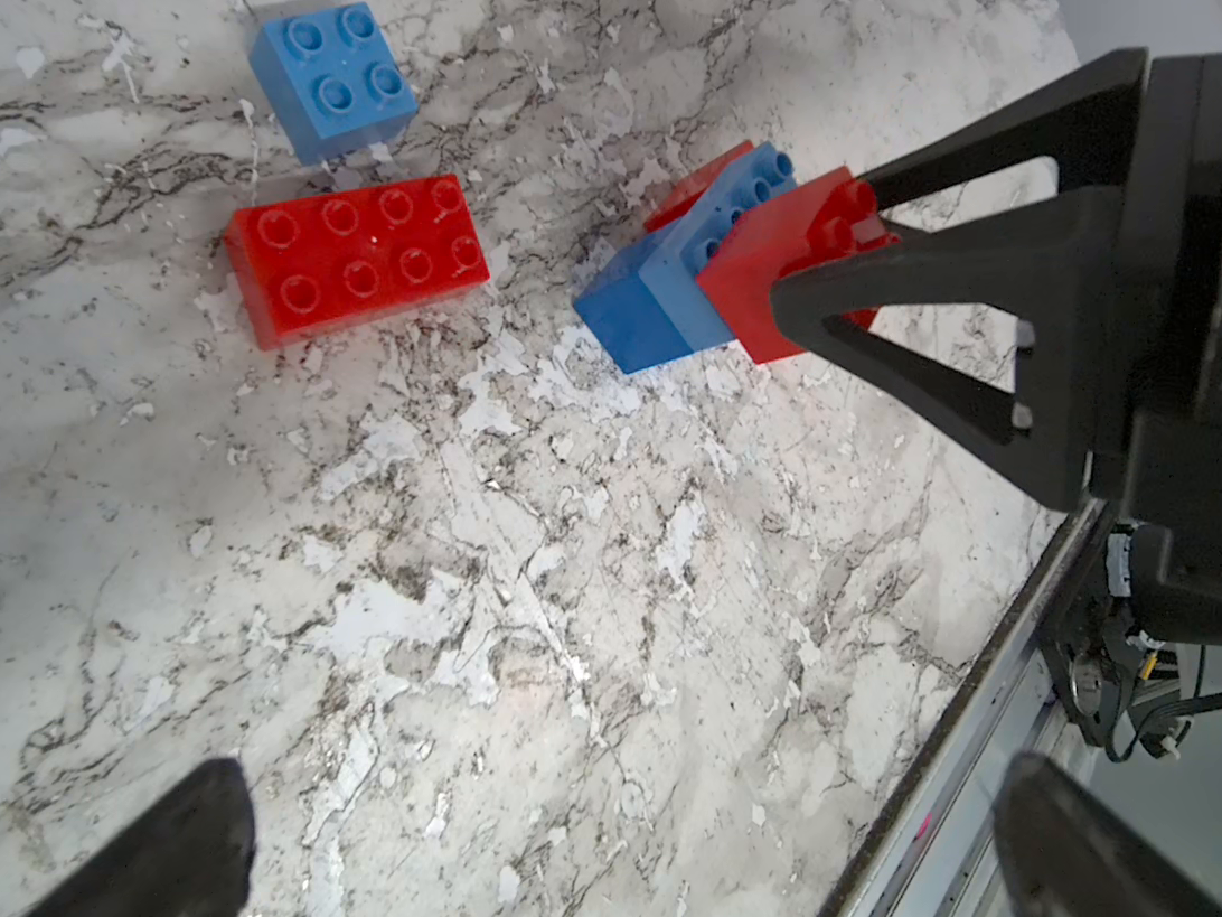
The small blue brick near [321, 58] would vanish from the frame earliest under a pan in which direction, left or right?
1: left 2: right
2
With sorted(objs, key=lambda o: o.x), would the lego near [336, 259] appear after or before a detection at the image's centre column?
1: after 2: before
2
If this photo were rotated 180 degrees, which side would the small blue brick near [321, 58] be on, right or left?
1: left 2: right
2
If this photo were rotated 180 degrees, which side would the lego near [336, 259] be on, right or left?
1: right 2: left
1
